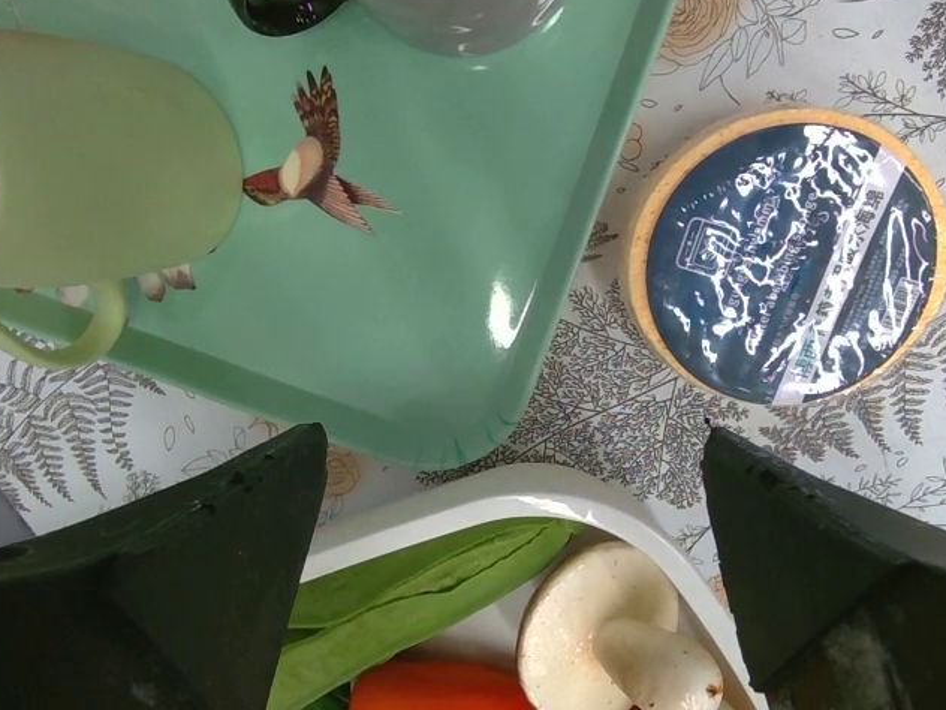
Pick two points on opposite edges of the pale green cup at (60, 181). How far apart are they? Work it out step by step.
Real span ≈ 11.3 cm
Edge pixels: (57, 369), (63, 39)
Apparent span = √((63 - 57)² + (369 - 39)²) = 330 px
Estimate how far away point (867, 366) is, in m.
0.220
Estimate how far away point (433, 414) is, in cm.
27.8
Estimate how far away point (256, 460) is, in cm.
11.7
